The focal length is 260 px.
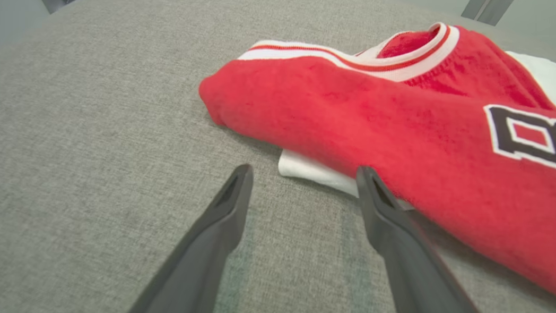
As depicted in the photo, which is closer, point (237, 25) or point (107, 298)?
point (107, 298)

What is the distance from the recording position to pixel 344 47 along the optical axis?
0.665 feet

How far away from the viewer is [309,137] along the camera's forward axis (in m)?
0.118

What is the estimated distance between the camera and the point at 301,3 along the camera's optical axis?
0.247 m

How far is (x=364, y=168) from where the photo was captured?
9.5 centimetres

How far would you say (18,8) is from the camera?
2.056 feet

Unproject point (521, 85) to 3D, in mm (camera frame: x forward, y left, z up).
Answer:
(160, -165, 48)

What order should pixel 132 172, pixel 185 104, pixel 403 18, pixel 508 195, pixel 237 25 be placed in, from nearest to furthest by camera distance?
pixel 508 195 < pixel 132 172 < pixel 185 104 < pixel 237 25 < pixel 403 18

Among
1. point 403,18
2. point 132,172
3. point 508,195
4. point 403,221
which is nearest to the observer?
point 403,221

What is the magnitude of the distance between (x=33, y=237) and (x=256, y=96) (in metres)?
0.120

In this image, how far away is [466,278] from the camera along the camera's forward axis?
110 millimetres

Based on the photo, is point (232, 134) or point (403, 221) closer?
point (403, 221)

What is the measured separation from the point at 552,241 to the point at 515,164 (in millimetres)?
33

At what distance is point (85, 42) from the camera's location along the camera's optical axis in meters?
0.201

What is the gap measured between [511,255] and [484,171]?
0.117 feet

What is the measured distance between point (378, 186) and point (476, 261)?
76 millimetres

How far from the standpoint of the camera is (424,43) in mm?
162

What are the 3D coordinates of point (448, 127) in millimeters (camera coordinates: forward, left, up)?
(109, -76, 13)

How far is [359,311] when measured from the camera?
104 mm

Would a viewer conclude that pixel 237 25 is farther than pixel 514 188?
Yes

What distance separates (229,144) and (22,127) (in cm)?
12.0

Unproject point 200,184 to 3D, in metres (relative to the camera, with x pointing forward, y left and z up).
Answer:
(0.133, 0.039, -0.014)

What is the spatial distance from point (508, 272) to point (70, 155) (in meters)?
0.227
